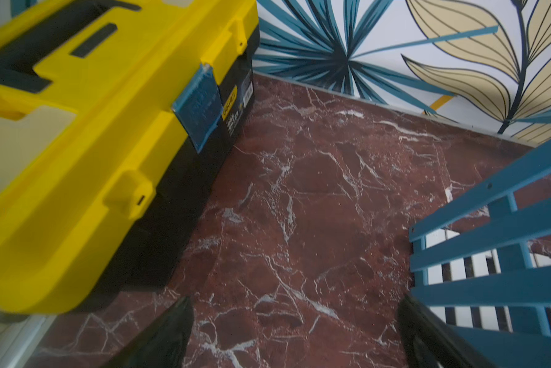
<question>Calculate the end-effector-frame translation, excluding approach, that aligns the gripper with the yellow toolbox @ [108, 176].
a. right 12.8cm; down 2.9cm
b. left 12.8cm; up 2.9cm
c. left 12.8cm; down 2.9cm
d. right 12.8cm; up 2.9cm</question>
<answer>b</answer>
<question>how far is the yellow toolbox in front of gripper along the direction its pointing
a. 6.6cm
b. 22.2cm
c. 3.6cm
d. 12.1cm</question>
<answer>a</answer>
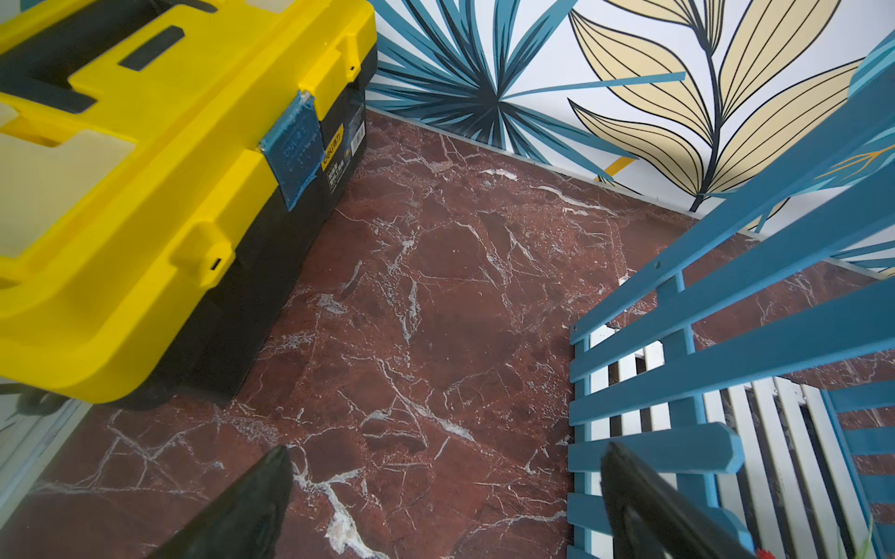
<question>Calculate the end-effector-frame translation, excluding approach, that aligns the gripper with the yellow toolbox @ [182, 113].
a. left 14.7cm; down 8.6cm
b. left 14.7cm; up 8.6cm
c. right 14.7cm; up 8.6cm
d. right 14.7cm; down 8.6cm</question>
<answer>b</answer>
<question>how far is the yellow toolbox in front of gripper along the direction its pointing
a. 4.2cm
b. 6.2cm
c. 9.0cm
d. 13.2cm</question>
<answer>d</answer>
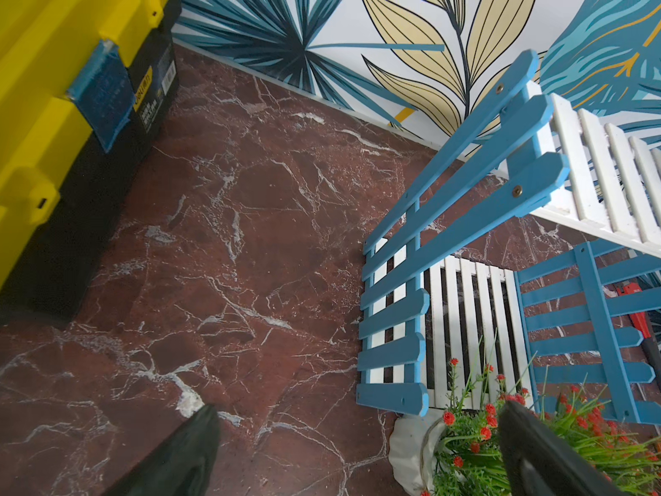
<question>Calculate the end-effector-frame translation, excluding approach, that aligns the gripper with the yellow toolbox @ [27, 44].
a. right 21.2cm; down 11.7cm
b. left 21.2cm; up 11.7cm
c. right 21.2cm; up 11.7cm
d. left 21.2cm; down 11.7cm</question>
<answer>b</answer>
<question>how far is the yellow toolbox in front of gripper along the direction its pointing
a. 15.5cm
b. 24.8cm</question>
<answer>a</answer>
